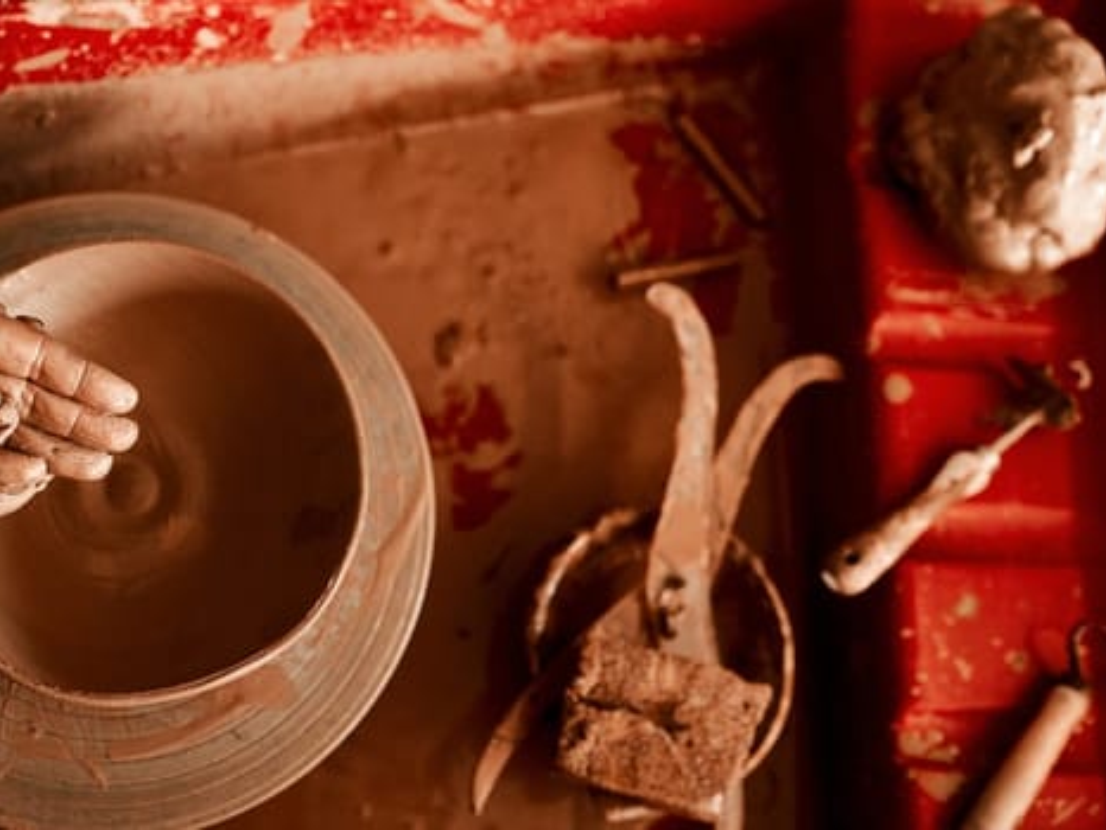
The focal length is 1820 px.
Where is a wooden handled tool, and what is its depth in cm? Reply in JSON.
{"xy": [943, 492], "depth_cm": 83.9}
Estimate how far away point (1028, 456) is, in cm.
87.0
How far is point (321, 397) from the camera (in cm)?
78.2
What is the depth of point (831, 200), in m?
0.905
